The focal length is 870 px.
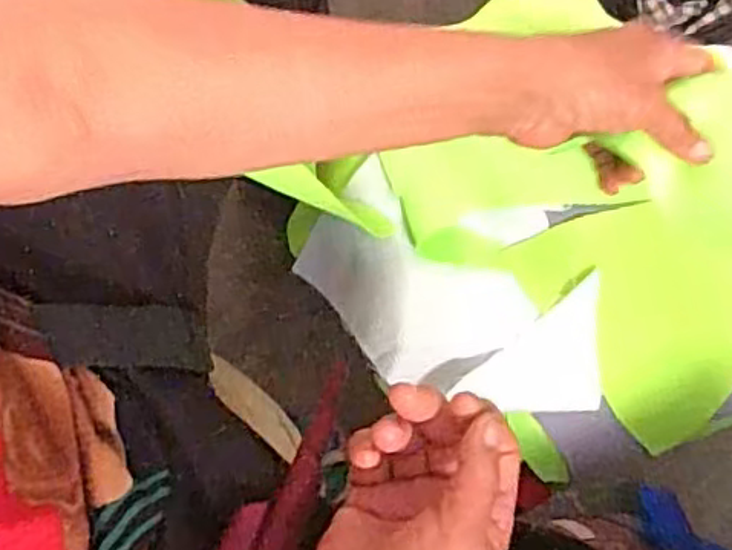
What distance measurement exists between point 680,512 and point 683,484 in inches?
0.95

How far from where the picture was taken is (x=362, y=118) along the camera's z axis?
39.1 cm

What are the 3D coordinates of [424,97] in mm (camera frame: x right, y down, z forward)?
(27, -83, 393)

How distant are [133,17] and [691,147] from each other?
11.00 inches

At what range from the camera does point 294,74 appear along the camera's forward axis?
0.37 metres

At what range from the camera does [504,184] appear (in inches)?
23.01

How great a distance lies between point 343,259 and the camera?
0.59 meters

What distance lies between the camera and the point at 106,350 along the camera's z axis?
0.43m

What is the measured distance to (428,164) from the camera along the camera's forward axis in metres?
0.59

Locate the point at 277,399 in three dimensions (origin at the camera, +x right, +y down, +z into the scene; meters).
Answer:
(-0.058, 0.078, 0.595)

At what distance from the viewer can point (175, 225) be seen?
1.629ft

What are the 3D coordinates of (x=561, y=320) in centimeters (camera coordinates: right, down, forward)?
(12.6, 2.7, 56.9)

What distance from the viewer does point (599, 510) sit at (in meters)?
0.82

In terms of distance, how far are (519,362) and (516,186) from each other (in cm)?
11.6

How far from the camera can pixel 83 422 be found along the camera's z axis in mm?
413

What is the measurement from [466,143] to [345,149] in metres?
0.19

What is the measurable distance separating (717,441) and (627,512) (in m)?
0.11

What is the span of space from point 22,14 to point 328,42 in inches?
4.96
